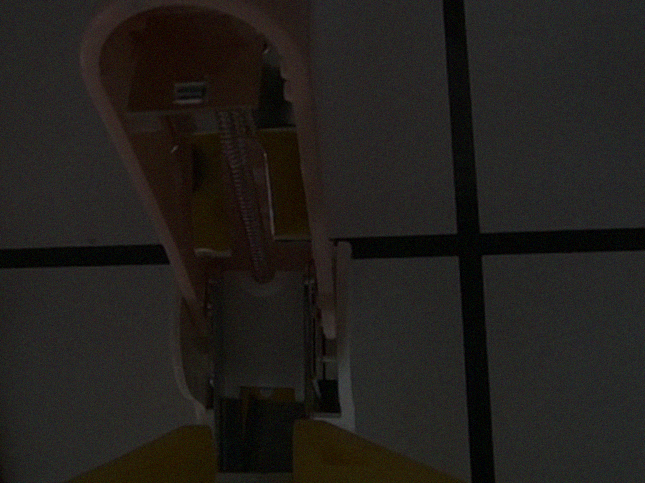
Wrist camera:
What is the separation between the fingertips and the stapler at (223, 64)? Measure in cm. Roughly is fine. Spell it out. six centimetres
